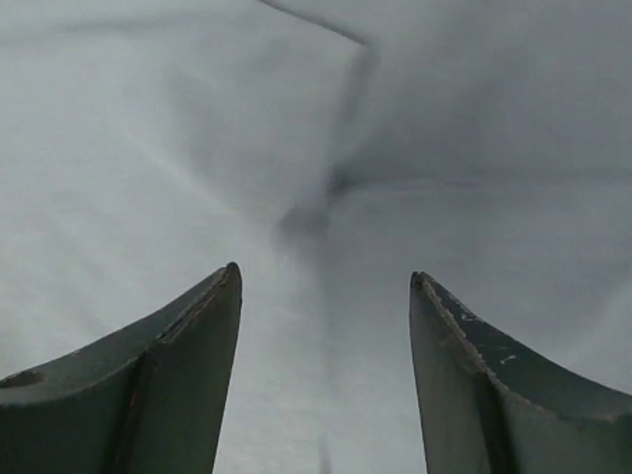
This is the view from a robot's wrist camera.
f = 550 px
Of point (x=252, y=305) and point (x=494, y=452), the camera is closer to point (x=494, y=452).
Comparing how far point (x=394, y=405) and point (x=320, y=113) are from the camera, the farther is point (x=394, y=405).
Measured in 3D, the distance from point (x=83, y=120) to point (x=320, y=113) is eight centimetres.
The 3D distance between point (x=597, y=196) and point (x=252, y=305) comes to twelve centimetres.
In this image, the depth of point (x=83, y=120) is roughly nineteen centimetres.
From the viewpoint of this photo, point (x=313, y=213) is eighteen centimetres away.
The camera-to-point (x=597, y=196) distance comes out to seventeen centimetres.
